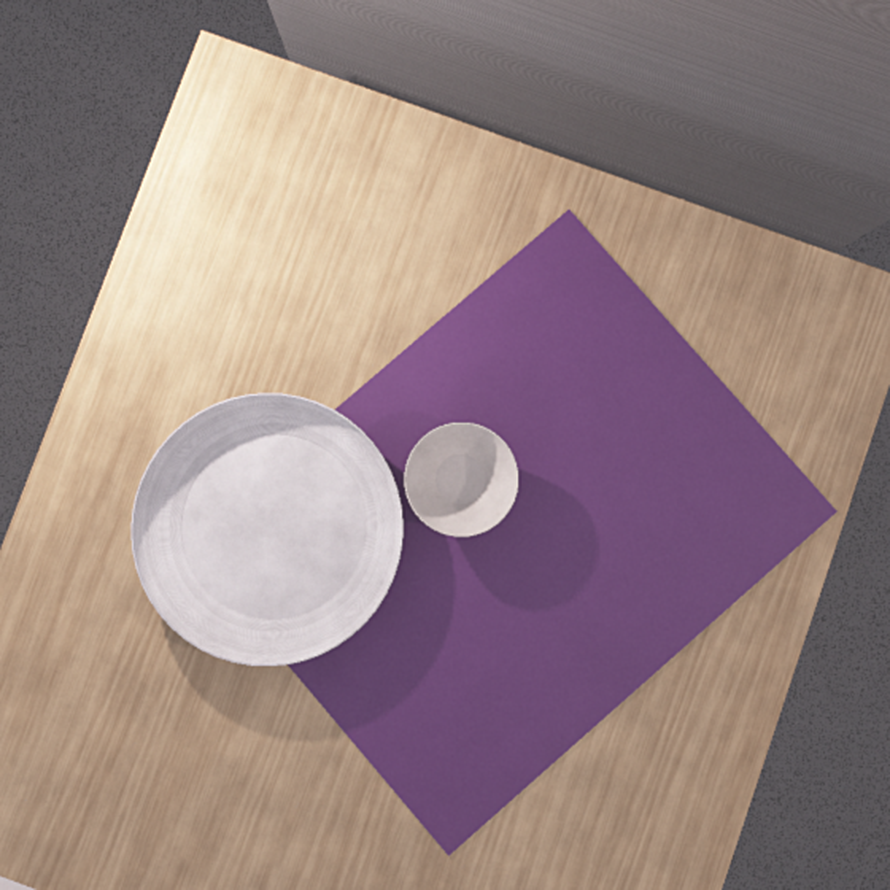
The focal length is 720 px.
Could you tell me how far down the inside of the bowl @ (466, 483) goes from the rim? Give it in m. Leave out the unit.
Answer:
0.042
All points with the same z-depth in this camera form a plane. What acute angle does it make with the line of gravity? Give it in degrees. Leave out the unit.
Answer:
87
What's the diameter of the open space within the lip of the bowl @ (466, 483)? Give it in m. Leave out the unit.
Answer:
0.114
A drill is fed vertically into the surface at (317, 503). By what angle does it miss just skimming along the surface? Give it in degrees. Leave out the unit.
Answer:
90
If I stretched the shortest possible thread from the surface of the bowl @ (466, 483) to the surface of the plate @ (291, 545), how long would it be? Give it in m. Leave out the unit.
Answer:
0.010
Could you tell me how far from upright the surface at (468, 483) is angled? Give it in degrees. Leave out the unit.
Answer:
90
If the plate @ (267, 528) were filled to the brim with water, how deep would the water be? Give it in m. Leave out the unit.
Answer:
0.031
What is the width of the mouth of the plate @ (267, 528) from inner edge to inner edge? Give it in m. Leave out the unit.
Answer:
0.276
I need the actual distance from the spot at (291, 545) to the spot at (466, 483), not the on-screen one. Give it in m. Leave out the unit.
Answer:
0.198
